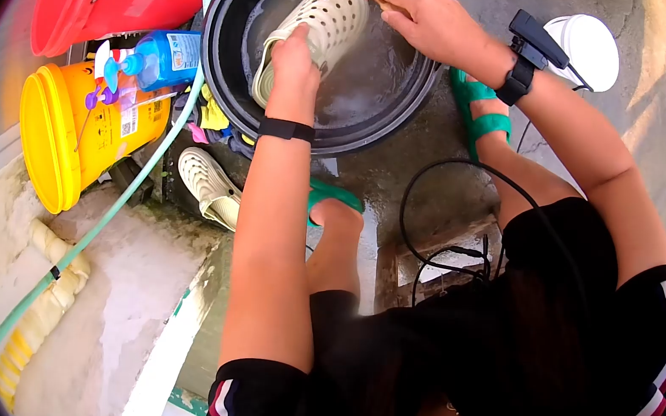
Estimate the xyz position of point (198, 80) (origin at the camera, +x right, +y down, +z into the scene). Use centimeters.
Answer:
(-26.9, -24.9, 42.1)

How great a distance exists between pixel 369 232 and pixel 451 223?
24.1 centimetres

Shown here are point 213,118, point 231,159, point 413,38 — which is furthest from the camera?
point 231,159

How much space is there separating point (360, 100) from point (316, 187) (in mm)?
264

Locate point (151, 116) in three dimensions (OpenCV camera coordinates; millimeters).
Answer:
(-456, -226, 507)

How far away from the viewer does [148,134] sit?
537 mm

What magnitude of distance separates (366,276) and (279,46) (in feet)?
2.318

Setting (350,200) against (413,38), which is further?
(350,200)

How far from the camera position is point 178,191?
74.0 cm

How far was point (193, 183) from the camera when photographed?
24.79 inches

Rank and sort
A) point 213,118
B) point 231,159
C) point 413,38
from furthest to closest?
point 231,159 > point 213,118 > point 413,38

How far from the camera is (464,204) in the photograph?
25.41 inches

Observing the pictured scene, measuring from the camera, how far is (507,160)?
1.229ft

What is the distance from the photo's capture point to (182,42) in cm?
34.4

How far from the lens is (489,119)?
1.433ft

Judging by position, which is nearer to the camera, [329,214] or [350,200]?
[329,214]

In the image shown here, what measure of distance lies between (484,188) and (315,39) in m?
0.562

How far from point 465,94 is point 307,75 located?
35.4 centimetres

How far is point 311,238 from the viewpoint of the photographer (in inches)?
29.87

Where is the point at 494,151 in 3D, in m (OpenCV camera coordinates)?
(0.305, -0.109, 0.420)

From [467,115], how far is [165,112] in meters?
0.753

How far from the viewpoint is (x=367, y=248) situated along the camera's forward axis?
2.534 ft

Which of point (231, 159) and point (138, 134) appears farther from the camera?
point (231, 159)
